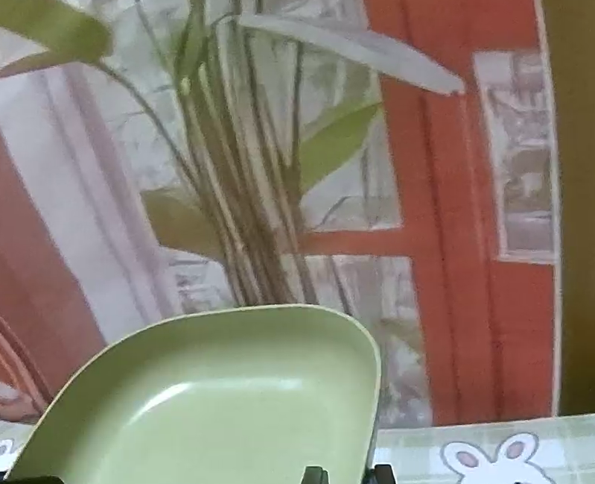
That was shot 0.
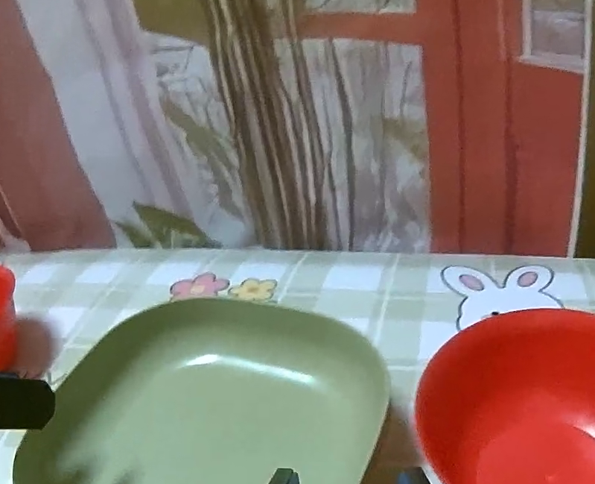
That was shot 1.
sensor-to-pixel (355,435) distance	0.234 meters.
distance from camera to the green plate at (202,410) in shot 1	0.269 meters.
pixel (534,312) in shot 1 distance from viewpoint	0.230 meters.
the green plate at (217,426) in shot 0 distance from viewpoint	0.193 meters.
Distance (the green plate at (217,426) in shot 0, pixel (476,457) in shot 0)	0.264 meters.
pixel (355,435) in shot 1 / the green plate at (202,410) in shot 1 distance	0.083 meters.
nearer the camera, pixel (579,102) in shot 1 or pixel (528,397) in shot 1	Pixel (528,397) in shot 1.
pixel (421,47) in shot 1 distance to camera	0.343 meters.
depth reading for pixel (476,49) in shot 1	0.334 meters.
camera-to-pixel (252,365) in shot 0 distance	0.210 meters.
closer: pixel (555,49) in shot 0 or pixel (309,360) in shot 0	Pixel (309,360) in shot 0.
